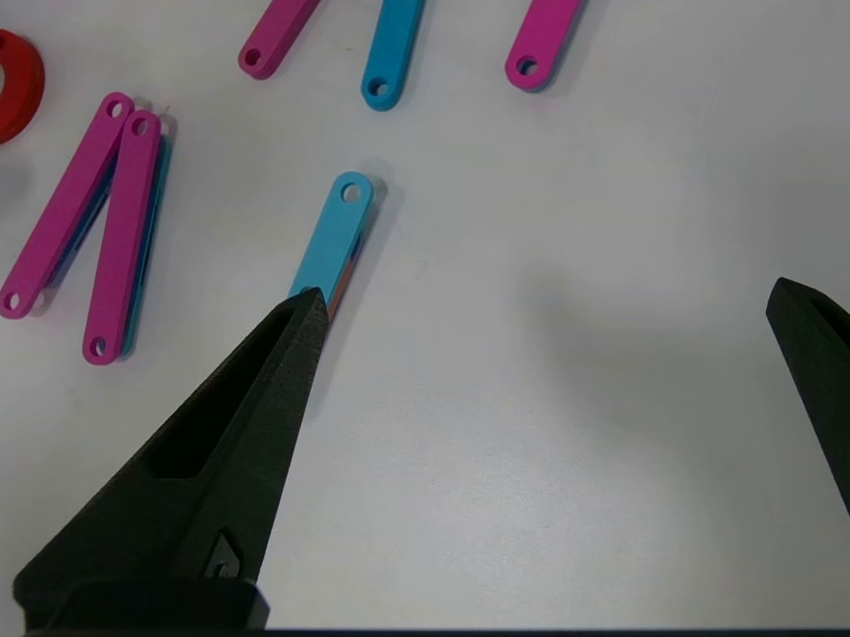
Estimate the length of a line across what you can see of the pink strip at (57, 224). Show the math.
Real span ≈ 12.8 cm
Edge pixels: (7, 318), (126, 97)
Span in pixels = √((126 − 7)² + (318 − 97)²) = 251 px
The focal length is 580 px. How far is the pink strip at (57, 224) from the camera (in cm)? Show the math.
Depth = focal length × real span / span in pixels = 580 × 12.8 / 251 = 29.6 cm
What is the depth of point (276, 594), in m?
0.254
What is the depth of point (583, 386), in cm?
23.8
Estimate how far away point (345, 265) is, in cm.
25.7
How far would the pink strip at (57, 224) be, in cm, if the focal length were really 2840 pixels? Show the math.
Depth = focal length × real span / span in pixels = 2840 × 12.8 / 251 = 144.8 cm
